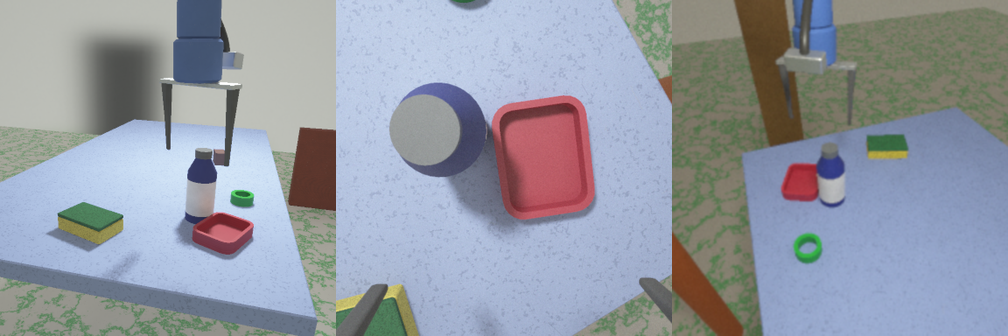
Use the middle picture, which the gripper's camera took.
Find the distance between the spot at pixel x=432, y=41 and the camera. Give it in mm. Answer: approx. 250mm
Let me check the distance from the spot at pixel x=567, y=52 to the bottle at pixel x=438, y=129. Give it in mm. Answer: approx. 169mm
Which is the more faraway one, the bottle at pixel x=438, y=129 or the tray at pixel x=543, y=156? Answer: the tray
From where this photo was taken, how far away is the spot at pixel x=350, y=265 (mm)? Answer: approx. 268mm
How much distance separates the camera from the spot at pixel x=614, y=87 (mm)? Answer: approx. 262mm
